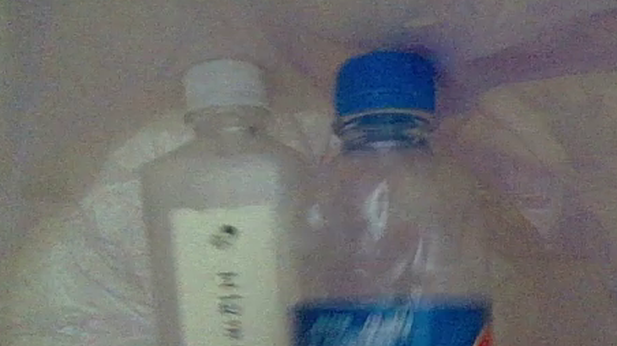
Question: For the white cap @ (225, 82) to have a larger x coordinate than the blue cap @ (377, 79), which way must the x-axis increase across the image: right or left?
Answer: left

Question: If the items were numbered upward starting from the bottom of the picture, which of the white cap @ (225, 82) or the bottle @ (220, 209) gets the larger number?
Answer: the white cap

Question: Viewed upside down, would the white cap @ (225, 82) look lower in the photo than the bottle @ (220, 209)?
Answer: yes

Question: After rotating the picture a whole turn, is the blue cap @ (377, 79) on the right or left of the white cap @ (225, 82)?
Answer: right

